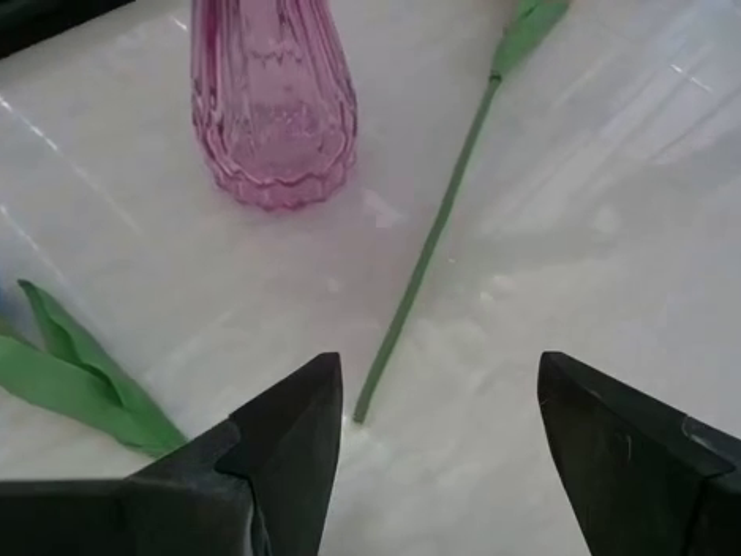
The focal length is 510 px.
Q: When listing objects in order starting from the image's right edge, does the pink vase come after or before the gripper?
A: After
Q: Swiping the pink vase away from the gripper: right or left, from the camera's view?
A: Left
